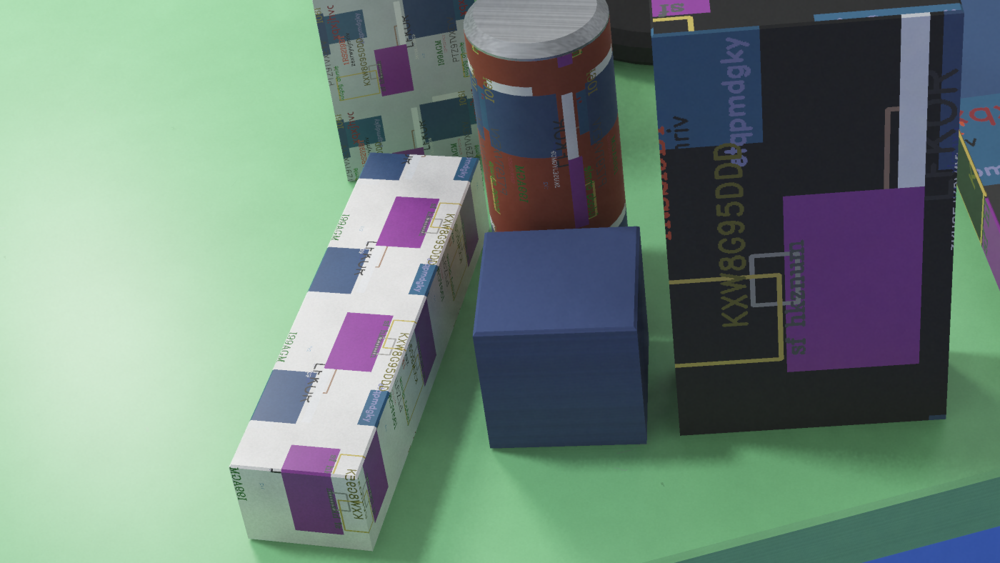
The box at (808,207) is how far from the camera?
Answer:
approx. 0.682 m
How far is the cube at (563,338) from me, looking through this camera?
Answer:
approx. 0.719 m
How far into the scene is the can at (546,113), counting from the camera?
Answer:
approx. 0.735 m
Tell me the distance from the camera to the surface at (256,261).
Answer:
approx. 0.859 m
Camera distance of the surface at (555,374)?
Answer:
approx. 0.730 m
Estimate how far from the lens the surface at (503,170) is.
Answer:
approx. 0.760 m
